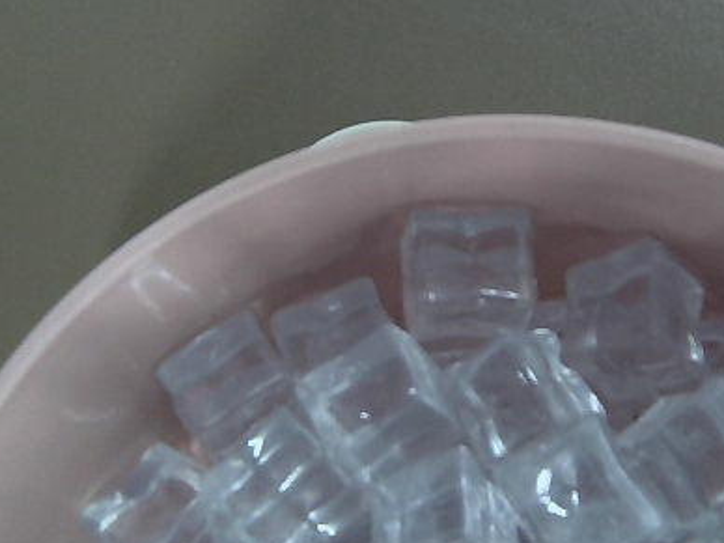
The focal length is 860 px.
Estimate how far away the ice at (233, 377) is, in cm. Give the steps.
Actual size ≈ 2.4 cm
Endpoints: (179, 415), (275, 350)
Apparent size = √((275 − 179)² + (415 − 350)²) = 116 px
Distance = focal length × actual size / apparent size = 860 × 2.4 / 116 = 17.8 cm
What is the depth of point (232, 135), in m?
0.245
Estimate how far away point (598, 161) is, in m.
0.144
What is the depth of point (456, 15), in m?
0.241
